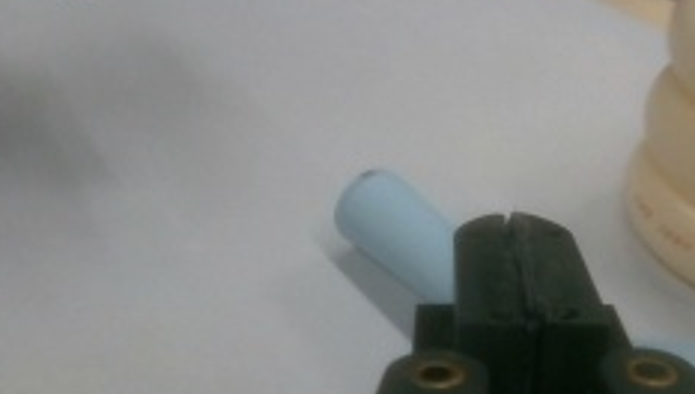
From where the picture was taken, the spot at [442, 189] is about 28.1 cm away.
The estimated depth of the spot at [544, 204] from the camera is 27.1 cm.
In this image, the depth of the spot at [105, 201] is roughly 28.3 cm.
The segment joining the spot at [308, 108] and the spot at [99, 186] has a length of 10.2 cm.
